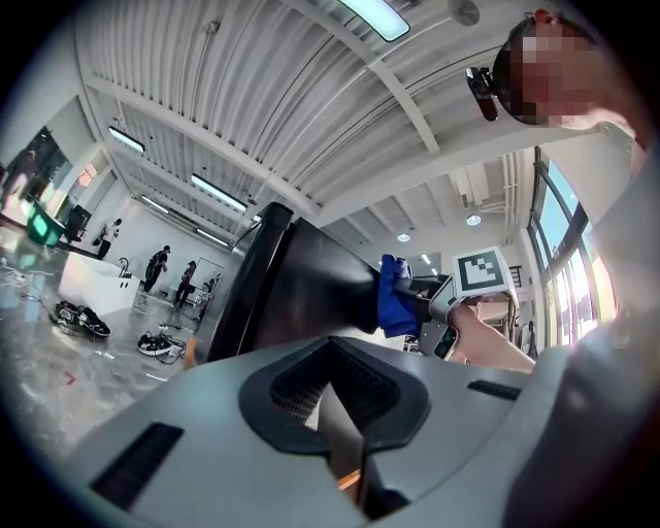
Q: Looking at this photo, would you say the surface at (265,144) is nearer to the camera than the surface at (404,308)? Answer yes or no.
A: No
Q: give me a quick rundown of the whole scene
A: A wide fisheye view of a bright indoor workspace with a white ribbed ceiling, strip lights and a shiny grey floor. Close to the camera, a person with a head-mounted device holds a gripper with a patterned marker, next to a large dark panel-like object and something blue. A few people stand in the background on the left, with tall windows on the right.
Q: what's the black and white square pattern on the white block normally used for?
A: Visual tracking by a camera
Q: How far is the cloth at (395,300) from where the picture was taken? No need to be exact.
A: 0.3 m
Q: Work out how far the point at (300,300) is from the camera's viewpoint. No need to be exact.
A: 0.2 m
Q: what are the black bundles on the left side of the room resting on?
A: The shiny grey floor
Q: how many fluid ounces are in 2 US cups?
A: 2 US cups is 16 US fluid ounces.
